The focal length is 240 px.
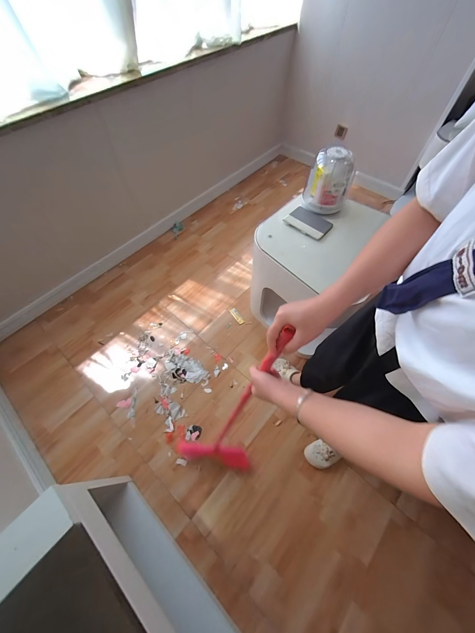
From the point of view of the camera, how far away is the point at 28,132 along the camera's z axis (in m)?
1.032

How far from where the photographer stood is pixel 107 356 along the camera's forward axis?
4.436 feet

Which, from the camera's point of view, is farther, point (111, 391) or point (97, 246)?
point (97, 246)

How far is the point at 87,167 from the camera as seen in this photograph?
1417 mm

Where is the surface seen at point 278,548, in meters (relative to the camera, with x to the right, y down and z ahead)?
(0.157, 0.891, 0.918)

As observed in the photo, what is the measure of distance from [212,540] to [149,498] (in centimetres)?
30.5

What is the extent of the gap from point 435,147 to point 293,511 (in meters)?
2.174

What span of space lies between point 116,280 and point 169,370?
2.467 ft

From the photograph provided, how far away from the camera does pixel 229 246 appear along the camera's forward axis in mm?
1832

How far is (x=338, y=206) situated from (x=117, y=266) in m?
1.415

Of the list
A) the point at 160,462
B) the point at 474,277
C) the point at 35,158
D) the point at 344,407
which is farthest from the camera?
the point at 35,158

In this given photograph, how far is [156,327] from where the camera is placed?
4.735 ft

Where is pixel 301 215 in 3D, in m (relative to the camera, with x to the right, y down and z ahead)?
(0.284, -0.451, 1.069)

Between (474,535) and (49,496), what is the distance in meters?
0.857

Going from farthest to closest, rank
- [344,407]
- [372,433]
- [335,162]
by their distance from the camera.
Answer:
[335,162] > [344,407] > [372,433]

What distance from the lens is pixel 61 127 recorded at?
1110 millimetres

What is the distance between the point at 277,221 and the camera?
3.446ft

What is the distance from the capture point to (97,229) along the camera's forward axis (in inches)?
76.28

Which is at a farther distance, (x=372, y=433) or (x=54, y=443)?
(x=54, y=443)

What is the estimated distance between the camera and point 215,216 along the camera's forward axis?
189.2cm

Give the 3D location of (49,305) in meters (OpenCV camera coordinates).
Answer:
(-1.175, -0.071, 1.491)

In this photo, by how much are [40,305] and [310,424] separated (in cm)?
174.1

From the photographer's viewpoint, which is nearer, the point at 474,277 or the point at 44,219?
the point at 474,277
